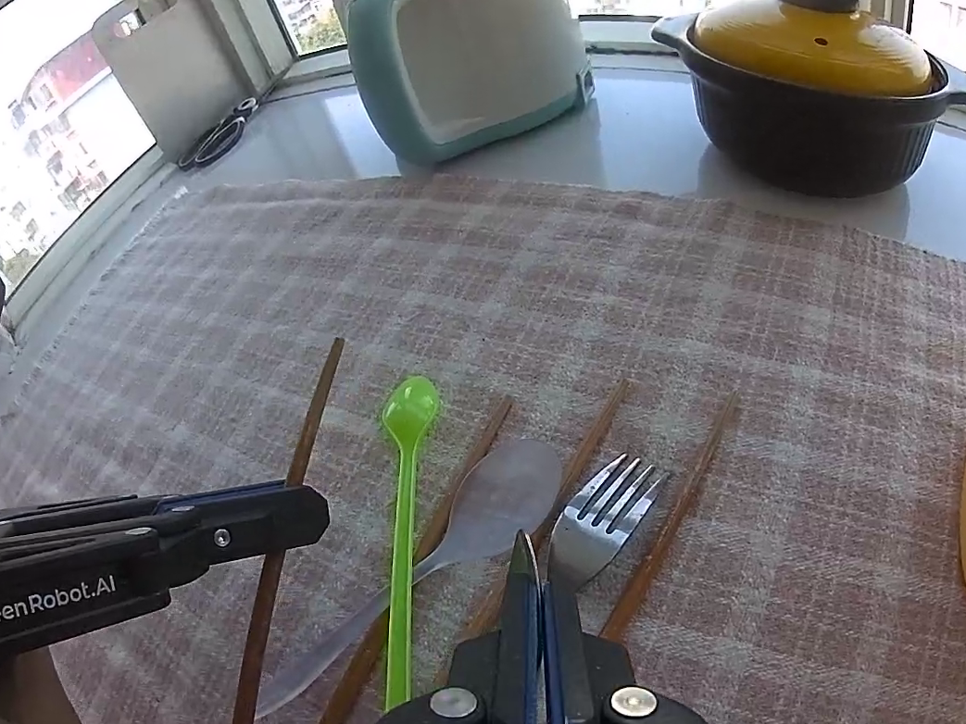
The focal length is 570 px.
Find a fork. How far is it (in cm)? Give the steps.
Position in the image: (603, 515)
Opposite edges: (570, 499), (627, 540)
Apparent size = √((627 - 570)² + (540 - 499)²) = 70 px
Physical size ≈ 2.5 cm
Depth = focal length · physical size / apparent size = 570 · 2.5 / 70 = 20.4 cm
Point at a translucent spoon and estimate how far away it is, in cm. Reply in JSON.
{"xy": [510, 492], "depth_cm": 21.7}
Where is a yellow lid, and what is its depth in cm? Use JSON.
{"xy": [805, 50], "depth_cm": 21.0}
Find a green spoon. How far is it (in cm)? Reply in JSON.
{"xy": [408, 445], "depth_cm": 23.3}
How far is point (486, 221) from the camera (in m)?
0.31
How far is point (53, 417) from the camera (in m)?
0.33
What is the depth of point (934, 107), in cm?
20.1
